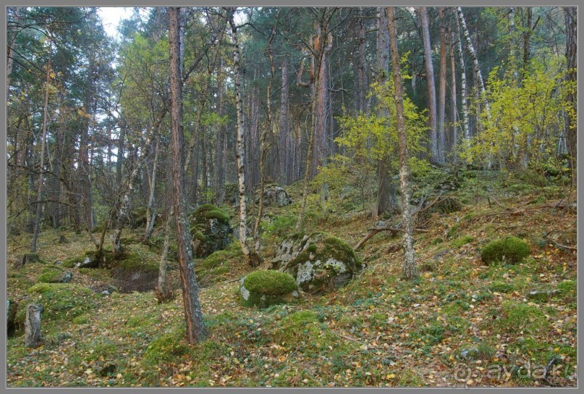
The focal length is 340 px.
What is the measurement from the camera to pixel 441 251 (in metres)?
7.77

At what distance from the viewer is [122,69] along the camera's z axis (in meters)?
16.9

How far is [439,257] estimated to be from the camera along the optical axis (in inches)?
295

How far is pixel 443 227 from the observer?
374 inches

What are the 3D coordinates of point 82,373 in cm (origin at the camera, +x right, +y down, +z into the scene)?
(-307, 258, 498)

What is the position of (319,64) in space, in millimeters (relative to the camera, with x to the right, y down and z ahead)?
(818, -3929, 10133)

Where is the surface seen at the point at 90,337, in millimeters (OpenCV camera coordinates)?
(-3837, 2661, 6473)

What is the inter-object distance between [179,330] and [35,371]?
213cm

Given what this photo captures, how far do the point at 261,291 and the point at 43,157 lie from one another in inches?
342

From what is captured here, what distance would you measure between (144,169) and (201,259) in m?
8.43

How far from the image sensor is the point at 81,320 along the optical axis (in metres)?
7.44

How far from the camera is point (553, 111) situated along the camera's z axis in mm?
7062

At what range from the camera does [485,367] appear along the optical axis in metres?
4.01

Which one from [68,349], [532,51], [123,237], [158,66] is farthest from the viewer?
[532,51]

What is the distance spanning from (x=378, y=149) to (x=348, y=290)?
542 centimetres

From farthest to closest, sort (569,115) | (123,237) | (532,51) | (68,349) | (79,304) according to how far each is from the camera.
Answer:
(532,51), (123,237), (79,304), (569,115), (68,349)

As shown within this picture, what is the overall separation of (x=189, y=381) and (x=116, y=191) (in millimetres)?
9454

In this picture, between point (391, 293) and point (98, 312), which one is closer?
point (391, 293)

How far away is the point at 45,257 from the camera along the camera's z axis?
14.0m

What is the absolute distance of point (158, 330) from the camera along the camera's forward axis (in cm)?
602

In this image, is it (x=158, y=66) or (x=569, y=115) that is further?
(x=158, y=66)

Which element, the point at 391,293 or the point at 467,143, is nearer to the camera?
the point at 391,293

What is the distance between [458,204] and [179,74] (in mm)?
9260
